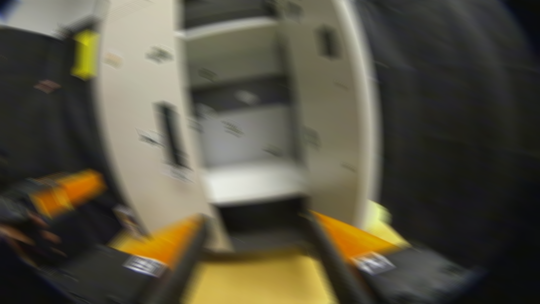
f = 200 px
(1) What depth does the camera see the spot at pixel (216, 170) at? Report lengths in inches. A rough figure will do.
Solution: 25 inches
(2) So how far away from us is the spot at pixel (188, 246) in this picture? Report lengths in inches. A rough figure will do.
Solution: 4 inches
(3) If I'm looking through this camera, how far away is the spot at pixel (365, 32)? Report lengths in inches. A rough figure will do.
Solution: 28 inches
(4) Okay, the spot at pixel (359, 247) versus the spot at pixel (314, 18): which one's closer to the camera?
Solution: the spot at pixel (359, 247)
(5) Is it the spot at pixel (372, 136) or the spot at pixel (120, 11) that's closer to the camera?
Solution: the spot at pixel (372, 136)
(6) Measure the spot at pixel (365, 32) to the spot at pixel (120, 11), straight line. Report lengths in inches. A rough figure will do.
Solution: 40 inches
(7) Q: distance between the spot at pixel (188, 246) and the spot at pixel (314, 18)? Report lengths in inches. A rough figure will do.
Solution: 12 inches
